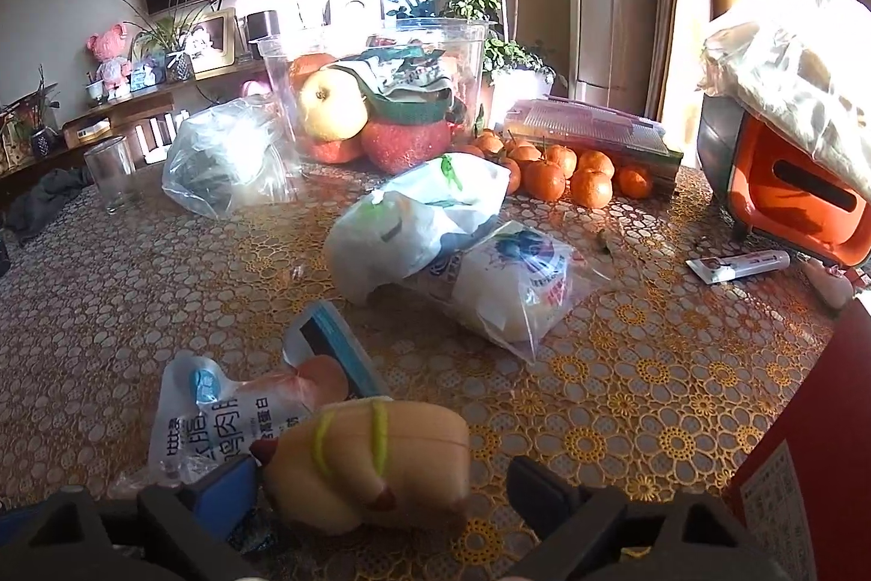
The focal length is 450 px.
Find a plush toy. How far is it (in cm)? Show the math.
Location: (370, 468)
Endpoints: (262, 471), (470, 460)
Apparent span = sqrt((470 - 262)^2 + (471 - 460)^2) = 208 px
True span ≈ 6.1 cm
Distance = focal length * true span / apparent span = 450 * 6.1 / 208 = 13.2 cm
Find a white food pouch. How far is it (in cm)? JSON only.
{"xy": [202, 420], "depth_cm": 18.8}
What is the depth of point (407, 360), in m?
0.227
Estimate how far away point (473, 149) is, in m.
0.365
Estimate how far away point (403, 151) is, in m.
0.366
